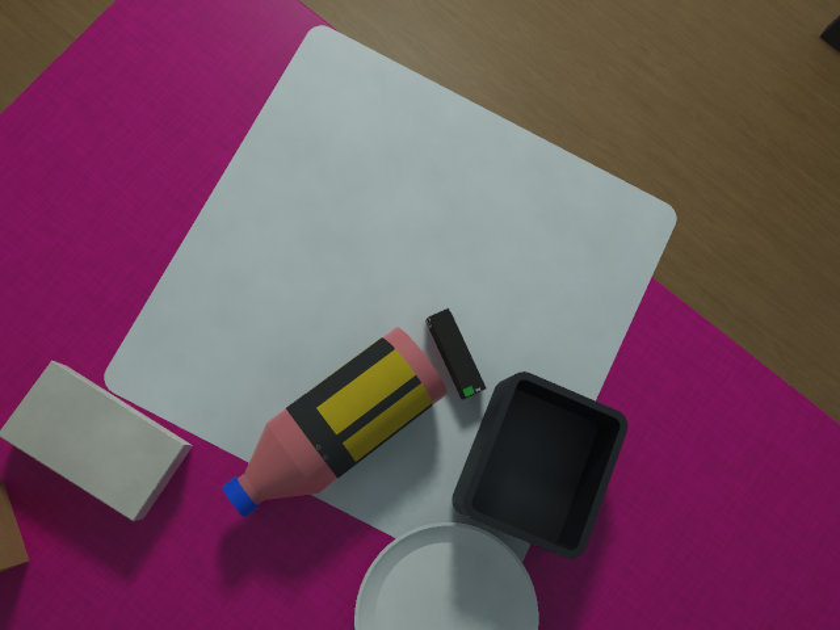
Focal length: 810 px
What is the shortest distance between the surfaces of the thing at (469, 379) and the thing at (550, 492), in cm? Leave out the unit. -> 1
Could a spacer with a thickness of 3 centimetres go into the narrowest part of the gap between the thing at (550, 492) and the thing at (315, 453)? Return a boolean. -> true
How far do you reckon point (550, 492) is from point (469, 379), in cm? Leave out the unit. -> 12
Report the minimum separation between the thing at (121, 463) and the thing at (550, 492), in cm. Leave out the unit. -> 22
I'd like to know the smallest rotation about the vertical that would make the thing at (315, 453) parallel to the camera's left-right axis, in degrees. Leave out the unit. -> 38
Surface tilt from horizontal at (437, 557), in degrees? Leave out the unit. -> 0
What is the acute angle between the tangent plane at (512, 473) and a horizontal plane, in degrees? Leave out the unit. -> 0
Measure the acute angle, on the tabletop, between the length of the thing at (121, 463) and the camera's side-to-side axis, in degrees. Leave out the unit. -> 32
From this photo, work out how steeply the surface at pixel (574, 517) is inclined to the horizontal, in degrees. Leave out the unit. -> 90
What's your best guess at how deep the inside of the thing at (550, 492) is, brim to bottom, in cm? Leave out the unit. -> 6
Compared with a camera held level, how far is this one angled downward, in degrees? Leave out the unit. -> 78
